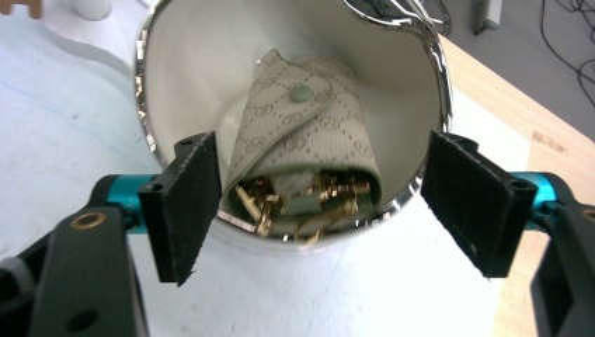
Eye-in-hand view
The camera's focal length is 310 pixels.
What's the depth to the white bowl @ (183, 48)? Answer in a sentence.
The distance from the camera to the white bowl @ (183, 48) is 13.7 cm.
Camera-to-point (539, 153) range? Answer in a sentence.
Looking through the camera, point (539, 153) is about 31.8 cm away.
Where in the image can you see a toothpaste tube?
There isn't a toothpaste tube in this view.
